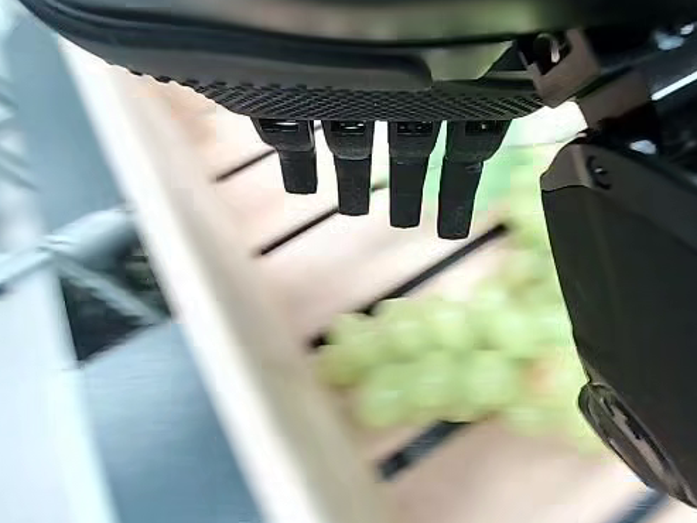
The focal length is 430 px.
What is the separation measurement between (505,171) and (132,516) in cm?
25.0

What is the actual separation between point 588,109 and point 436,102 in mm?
27

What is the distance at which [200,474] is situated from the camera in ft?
0.685

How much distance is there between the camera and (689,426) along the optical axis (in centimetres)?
6.8

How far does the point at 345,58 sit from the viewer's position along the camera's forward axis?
0.060 meters

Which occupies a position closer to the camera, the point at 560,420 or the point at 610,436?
the point at 610,436

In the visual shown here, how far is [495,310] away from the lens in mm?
188

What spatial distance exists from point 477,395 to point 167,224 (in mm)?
137

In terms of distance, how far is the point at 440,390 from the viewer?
0.183 meters

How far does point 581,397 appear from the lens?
0.319 feet

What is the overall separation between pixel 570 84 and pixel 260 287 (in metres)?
0.185

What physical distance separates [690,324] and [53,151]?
1.260 feet

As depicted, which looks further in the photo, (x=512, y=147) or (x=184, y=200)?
(x=512, y=147)

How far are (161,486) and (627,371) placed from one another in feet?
0.684

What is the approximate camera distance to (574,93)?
5.9 cm

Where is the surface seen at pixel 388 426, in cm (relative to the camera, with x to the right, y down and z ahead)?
(1.7, 7.0, 18.7)

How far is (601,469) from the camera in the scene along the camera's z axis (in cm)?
16.8

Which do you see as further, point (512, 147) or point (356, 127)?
point (512, 147)

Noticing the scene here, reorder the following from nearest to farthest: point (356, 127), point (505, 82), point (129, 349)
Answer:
point (505, 82), point (356, 127), point (129, 349)

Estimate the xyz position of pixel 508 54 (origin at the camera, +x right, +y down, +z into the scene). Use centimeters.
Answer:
(2.4, -3.1, 6.3)

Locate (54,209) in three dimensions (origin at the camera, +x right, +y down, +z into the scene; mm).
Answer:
(-195, -35, 301)

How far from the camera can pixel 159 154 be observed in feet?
0.603

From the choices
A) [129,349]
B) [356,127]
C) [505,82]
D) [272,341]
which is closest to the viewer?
[505,82]
